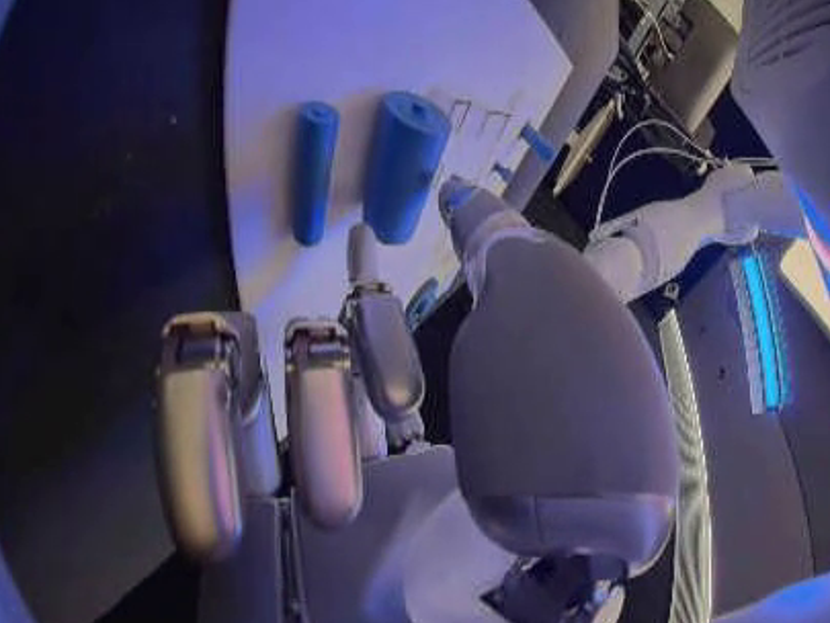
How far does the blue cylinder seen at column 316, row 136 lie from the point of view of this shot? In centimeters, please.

8.5 centimeters.

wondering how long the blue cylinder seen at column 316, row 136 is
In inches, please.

1.9 inches.

